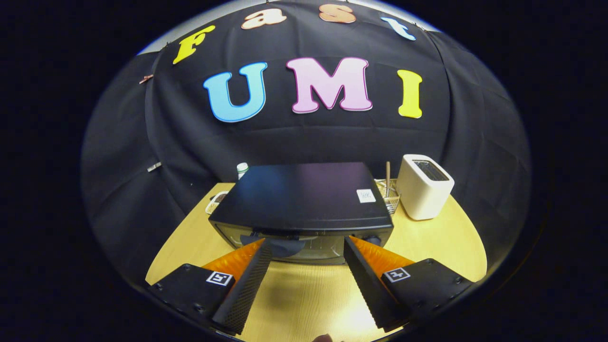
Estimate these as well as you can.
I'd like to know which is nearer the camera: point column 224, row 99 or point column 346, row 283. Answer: point column 346, row 283
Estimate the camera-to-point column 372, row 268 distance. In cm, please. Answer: ~8.3 cm
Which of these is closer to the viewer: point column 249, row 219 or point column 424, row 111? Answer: point column 249, row 219
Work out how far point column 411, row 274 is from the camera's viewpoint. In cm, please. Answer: ~5.7 cm
